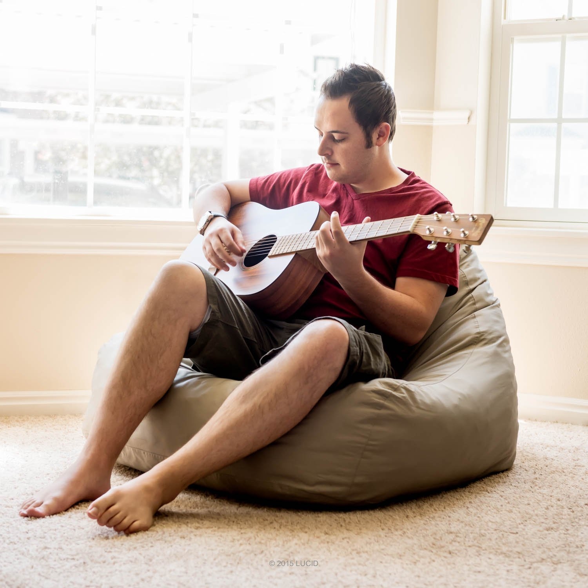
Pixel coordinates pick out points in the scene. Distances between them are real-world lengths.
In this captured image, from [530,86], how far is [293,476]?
6.22ft

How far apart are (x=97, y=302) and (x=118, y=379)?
101 centimetres

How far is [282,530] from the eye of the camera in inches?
52.7

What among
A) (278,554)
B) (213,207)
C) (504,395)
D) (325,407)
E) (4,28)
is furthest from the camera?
(4,28)

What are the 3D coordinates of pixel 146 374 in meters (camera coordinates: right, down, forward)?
(-0.33, 0.18, 1.52)

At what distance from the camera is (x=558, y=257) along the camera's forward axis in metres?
2.42

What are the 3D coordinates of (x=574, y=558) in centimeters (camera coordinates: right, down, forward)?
(53, 50, 128)

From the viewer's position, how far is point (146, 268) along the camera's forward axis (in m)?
2.48

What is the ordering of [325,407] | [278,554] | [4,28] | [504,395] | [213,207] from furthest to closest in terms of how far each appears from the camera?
[4,28] → [213,207] → [504,395] → [325,407] → [278,554]

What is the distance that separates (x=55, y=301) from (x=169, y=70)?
3.26 ft

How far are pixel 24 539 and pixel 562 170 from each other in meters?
2.23

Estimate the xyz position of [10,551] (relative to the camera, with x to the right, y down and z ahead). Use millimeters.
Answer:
(-512, 466, 1207)

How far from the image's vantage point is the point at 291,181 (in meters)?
2.09

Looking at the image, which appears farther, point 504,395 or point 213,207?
point 213,207

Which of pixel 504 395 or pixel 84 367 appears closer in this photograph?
pixel 504 395

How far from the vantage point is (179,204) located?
2643mm

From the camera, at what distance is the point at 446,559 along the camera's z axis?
4.08 feet

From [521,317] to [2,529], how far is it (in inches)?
74.0

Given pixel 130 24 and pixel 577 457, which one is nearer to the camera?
pixel 577 457

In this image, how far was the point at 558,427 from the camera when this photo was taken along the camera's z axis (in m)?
2.38

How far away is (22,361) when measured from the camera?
2.39 meters

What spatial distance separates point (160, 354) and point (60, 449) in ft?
2.28

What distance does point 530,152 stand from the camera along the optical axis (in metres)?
2.60
